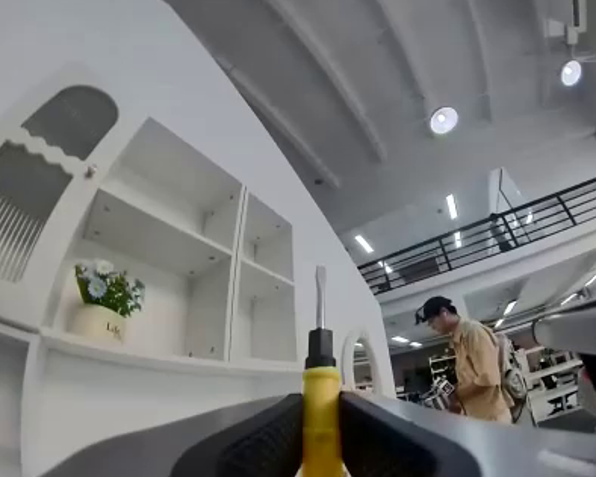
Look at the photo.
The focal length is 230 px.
[request] In this photo, does the point at (397, 135) lie less than 10 m from the point the shot was taken from? Answer yes or no.
[reply] Yes
[request] what is distance of the point at (442, 288) to the camera
(Unit: meters) Leave out the unit.
[reply] 3.60
[request] Which has the larger depth value, the point at (266, 236) or the point at (266, 368)?
[reply] point at (266, 236)
[request] Camera-to-point at (347, 296) range, in meters? Leave out the unit.
[reply] 1.81
[request] Say the depth of the point at (371, 202). (Unit: meters) Leave out the unit.
[reply] 5.74
[request] Tell me the distance from the viewpoint to the point at (156, 123). (Unit: meters) Leave out the unit.
[reply] 0.63
